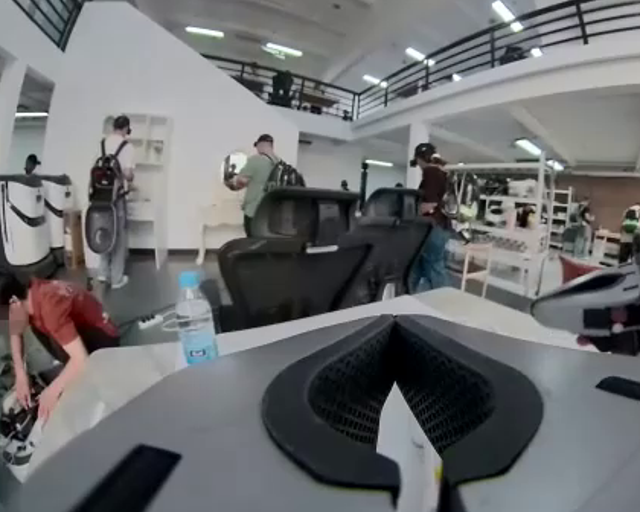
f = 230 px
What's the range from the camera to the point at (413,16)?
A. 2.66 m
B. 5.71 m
A
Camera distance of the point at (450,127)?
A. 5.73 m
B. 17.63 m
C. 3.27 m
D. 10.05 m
C
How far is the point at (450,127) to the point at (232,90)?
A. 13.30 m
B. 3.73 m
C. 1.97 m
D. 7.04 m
B
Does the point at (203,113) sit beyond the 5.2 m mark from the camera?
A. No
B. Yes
A
